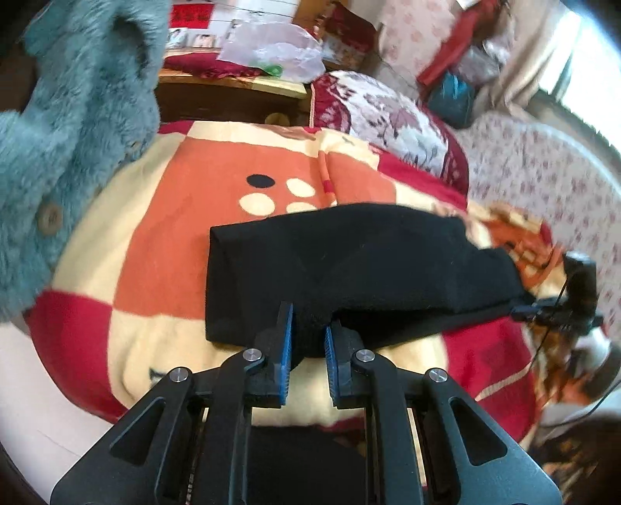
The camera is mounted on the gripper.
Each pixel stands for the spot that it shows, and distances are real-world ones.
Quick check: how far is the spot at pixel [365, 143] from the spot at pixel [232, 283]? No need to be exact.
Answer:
43cm
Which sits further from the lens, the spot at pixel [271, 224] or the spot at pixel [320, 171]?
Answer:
The spot at pixel [320, 171]
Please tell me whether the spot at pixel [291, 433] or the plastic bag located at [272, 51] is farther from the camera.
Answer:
The plastic bag located at [272, 51]
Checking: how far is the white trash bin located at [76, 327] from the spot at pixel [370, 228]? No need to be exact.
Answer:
White trash bin not visible
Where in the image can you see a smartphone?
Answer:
Not found
